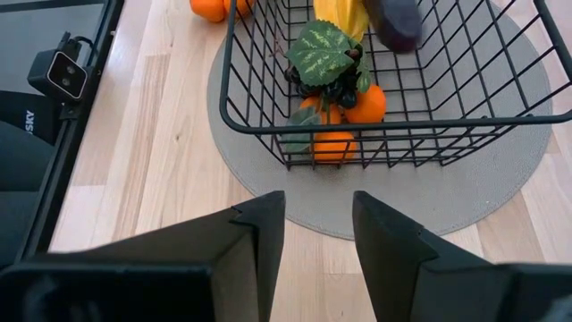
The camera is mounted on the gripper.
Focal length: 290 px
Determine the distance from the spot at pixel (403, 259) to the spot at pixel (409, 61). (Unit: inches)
12.3
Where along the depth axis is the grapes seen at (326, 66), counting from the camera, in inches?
7.8
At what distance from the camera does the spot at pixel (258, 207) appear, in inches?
3.0
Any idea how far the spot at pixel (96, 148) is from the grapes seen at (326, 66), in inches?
10.9
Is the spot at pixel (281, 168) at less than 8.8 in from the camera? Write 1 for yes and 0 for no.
0
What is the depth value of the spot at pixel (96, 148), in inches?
12.8
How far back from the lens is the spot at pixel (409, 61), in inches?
12.8
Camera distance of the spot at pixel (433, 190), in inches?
10.4
